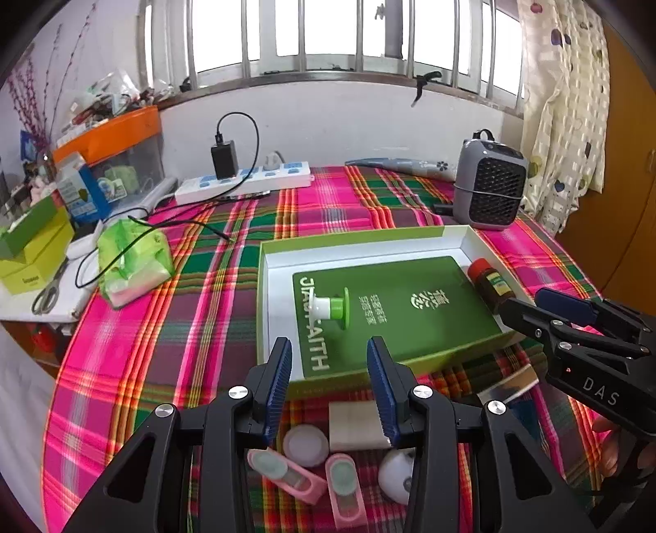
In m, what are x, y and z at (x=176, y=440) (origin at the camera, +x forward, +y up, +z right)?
(0.054, -0.049, -0.045)

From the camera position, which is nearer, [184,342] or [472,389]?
[472,389]

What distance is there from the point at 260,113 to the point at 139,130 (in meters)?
0.298

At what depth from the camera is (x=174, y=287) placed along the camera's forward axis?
245 mm

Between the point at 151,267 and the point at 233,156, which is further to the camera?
the point at 233,156

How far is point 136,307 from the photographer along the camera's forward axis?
8.75 inches

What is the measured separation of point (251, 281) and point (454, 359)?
19.9 centimetres

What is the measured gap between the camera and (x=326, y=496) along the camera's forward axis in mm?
109

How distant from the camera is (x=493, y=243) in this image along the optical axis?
0.298m

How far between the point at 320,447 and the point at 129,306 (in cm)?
25.1

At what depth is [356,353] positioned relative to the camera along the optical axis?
189 mm

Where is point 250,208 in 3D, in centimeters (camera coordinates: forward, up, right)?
(36.4, 10.7, -11.7)

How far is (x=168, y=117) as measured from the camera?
45.7 cm

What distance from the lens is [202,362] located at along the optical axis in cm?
18.3

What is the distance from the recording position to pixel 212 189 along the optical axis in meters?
0.388

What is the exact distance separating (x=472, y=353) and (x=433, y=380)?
3.7 centimetres

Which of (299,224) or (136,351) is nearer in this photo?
(136,351)

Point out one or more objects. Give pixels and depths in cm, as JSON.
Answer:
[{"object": "round white disc", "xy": [306, 445], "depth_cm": 12.6}, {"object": "red cap", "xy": [479, 267], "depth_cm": 22.1}, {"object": "white block", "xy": [357, 427], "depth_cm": 13.2}, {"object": "white ball", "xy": [396, 472], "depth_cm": 11.2}, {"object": "charger", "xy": [224, 160], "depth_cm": 38.0}, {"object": "green tissue pack", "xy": [135, 263], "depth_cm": 21.6}]
